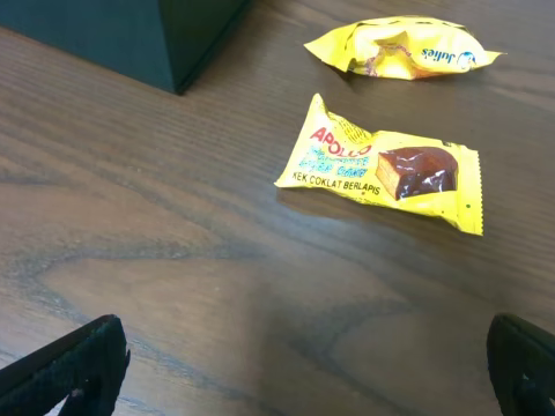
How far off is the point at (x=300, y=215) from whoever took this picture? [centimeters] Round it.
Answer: Approx. 20 centimeters
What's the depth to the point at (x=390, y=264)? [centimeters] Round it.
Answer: Approx. 19 centimeters
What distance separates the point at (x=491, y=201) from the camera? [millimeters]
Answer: Approx. 217 millimeters
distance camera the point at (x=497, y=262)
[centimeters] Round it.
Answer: Approx. 20 centimeters
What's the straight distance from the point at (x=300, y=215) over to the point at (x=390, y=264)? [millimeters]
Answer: Approx. 54 millimeters
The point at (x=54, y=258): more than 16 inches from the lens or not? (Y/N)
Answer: N
